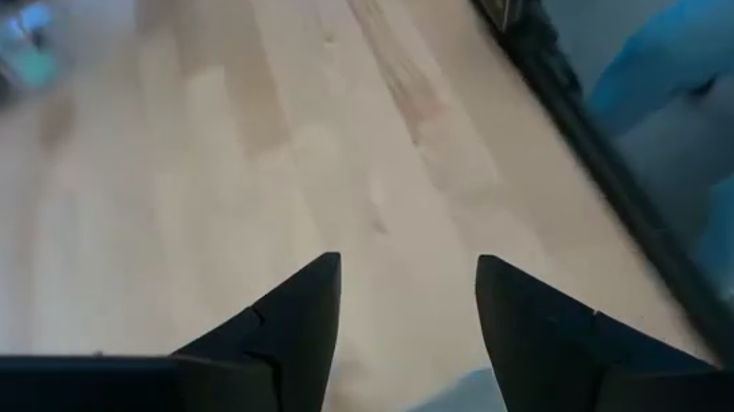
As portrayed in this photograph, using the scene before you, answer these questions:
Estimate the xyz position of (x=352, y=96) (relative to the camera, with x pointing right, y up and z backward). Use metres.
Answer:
(-0.013, 0.096, -0.383)

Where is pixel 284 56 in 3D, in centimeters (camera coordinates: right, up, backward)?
(-8.1, 14.7, -42.3)

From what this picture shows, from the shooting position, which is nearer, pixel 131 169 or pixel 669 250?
pixel 669 250

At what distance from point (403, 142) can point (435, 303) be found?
0.426 feet

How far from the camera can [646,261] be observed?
27.6 centimetres

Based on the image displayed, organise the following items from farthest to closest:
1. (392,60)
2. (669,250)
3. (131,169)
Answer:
(131,169), (392,60), (669,250)

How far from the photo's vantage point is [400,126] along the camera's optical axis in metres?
0.36

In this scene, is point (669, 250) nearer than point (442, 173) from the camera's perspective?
Yes

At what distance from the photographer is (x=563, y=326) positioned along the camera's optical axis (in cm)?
6.9

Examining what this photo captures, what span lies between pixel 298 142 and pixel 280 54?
0.10 meters

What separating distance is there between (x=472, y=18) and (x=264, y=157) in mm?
220

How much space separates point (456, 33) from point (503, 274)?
334mm

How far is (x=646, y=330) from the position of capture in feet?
0.86

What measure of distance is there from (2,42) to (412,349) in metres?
0.56

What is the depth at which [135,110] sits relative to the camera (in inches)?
17.88

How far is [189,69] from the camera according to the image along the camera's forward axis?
17.85 inches

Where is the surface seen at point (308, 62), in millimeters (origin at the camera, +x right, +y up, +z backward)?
(-55, 136, -411)

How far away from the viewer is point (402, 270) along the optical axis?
12.43 inches

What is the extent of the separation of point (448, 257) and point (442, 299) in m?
0.03

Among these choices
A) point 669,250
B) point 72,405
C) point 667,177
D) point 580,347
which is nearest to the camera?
point 72,405

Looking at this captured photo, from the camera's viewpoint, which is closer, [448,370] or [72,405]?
[72,405]

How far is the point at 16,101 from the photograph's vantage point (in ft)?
1.70

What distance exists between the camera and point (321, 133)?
378mm
